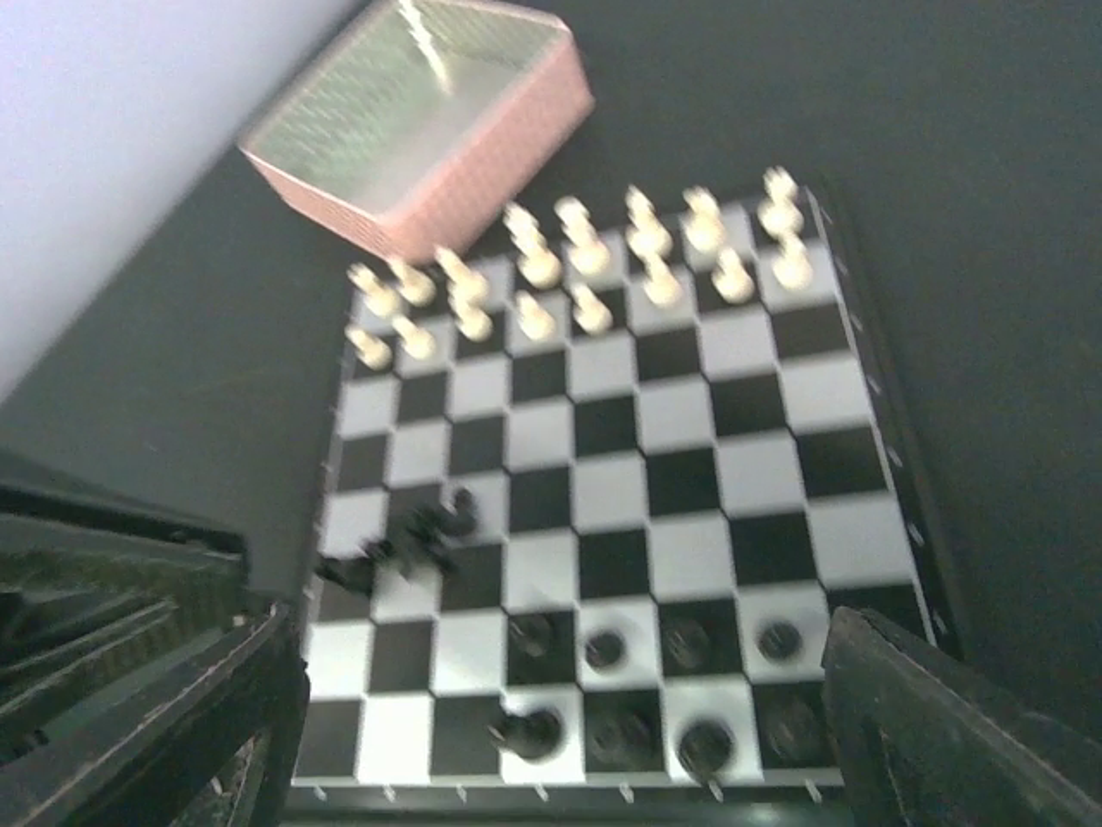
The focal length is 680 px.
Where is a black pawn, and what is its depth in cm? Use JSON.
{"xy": [706, 748], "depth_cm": 23.1}
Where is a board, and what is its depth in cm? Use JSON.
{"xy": [698, 464], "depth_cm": 28.6}
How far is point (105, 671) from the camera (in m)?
0.15
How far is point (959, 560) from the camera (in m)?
0.25
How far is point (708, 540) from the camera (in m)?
0.27
